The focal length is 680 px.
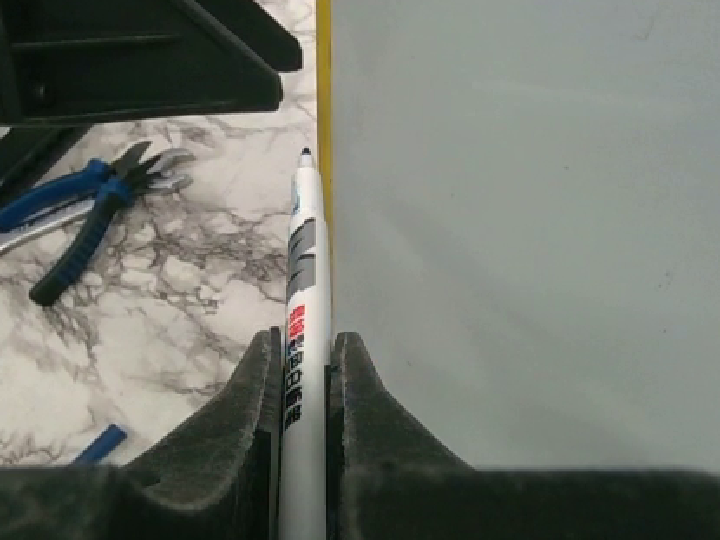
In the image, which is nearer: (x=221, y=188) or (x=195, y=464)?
(x=195, y=464)

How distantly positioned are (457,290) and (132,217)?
0.375 m

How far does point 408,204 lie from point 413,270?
0.025m

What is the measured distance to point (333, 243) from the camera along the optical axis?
26.4cm

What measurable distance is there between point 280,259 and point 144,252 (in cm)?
11.2

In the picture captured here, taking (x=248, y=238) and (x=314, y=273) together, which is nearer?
(x=314, y=273)

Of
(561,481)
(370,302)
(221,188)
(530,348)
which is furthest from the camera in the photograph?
(221,188)

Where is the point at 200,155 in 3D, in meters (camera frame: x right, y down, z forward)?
(-0.130, -0.094, 0.552)

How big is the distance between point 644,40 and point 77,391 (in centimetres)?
41.1

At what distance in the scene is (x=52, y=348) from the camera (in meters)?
0.474

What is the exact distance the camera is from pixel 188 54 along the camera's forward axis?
20.9 cm

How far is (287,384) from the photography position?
12.5cm

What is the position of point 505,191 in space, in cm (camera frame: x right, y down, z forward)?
(4.1, -2.2, 19.3)

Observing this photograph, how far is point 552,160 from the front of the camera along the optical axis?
17.7 centimetres

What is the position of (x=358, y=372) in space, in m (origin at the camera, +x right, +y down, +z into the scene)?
(0.000, 0.018, 0.120)

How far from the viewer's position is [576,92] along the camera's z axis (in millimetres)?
164

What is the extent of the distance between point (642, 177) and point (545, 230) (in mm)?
33

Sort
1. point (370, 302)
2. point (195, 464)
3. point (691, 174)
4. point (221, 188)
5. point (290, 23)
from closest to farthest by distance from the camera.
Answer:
point (195, 464)
point (691, 174)
point (370, 302)
point (221, 188)
point (290, 23)

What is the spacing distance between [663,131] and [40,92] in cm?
17.7

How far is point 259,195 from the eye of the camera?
50.9 cm

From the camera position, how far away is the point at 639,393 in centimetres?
18.7

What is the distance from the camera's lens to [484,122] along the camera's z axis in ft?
0.616

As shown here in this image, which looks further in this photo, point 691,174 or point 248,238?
point 248,238
